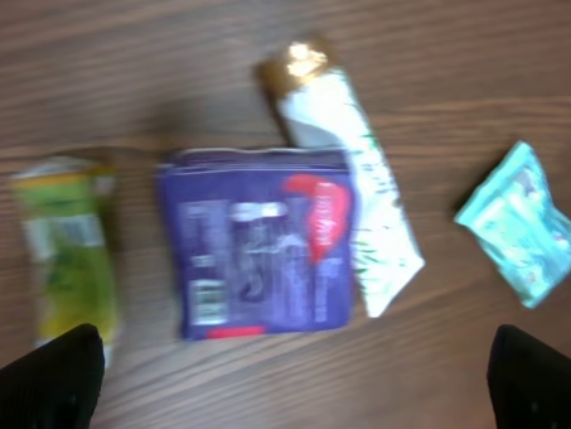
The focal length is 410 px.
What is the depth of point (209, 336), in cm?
27.5
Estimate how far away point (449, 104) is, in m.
0.336
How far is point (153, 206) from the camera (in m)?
0.300
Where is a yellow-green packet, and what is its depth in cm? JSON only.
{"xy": [64, 187], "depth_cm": 22.5}
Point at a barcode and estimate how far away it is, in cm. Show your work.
Location: (209, 307)
Endpoints: (192, 303), (226, 301)
Size in the image = √((226 - 192)² + (303 - 301)²) = 34 px
Real size ≈ 2.2 cm
Depth = focal length × real size / size in the image = 410 × 2.2 / 34 = 26.5 cm
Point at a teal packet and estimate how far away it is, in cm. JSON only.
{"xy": [532, 241], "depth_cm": 34.8}
